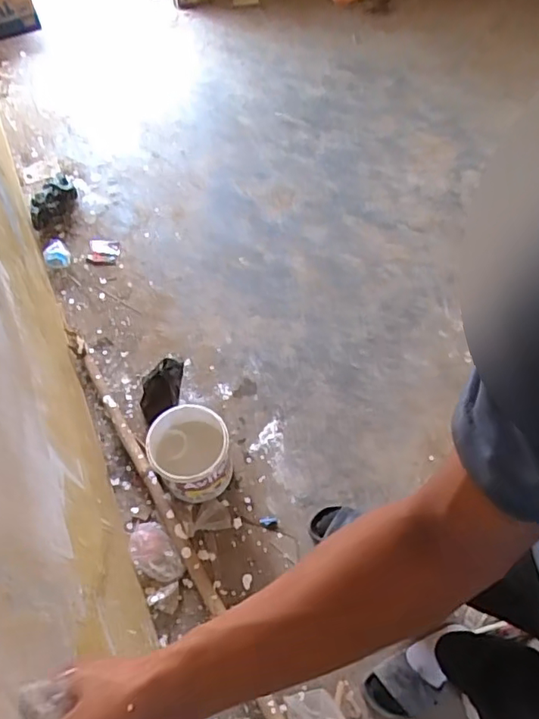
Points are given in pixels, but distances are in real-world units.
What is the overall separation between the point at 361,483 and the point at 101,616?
729 mm

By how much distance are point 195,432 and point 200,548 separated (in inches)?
10.58

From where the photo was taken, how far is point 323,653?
15.29 inches

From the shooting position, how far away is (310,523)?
129.8cm

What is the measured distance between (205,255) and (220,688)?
1.424 meters

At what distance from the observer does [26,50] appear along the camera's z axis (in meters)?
2.054

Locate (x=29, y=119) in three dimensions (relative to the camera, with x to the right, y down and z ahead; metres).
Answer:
(-0.823, -0.820, 1.892)

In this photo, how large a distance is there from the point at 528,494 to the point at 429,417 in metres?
1.156

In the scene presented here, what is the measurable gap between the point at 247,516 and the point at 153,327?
59.9 centimetres

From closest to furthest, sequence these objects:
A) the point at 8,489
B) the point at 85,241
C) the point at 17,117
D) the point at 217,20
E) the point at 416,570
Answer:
the point at 416,570 < the point at 8,489 < the point at 85,241 < the point at 17,117 < the point at 217,20

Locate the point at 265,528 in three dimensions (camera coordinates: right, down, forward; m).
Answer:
(-0.010, 0.406, 1.298)

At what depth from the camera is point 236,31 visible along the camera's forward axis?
2246mm

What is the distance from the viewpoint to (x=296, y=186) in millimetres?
1813

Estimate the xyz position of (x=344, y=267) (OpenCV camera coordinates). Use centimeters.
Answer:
(22.7, -27.8, 168.1)

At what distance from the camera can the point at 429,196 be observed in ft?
6.102

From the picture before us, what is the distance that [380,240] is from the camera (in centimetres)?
171.0

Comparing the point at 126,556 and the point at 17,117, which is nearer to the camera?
the point at 126,556

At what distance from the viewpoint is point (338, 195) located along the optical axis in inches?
71.16

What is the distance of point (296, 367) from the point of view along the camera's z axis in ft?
5.004

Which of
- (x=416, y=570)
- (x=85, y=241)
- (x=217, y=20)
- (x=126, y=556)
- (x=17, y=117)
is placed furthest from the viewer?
(x=217, y=20)

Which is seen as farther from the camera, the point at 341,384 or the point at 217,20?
the point at 217,20

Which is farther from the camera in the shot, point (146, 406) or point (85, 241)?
point (85, 241)

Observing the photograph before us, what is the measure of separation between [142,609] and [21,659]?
2.374 ft
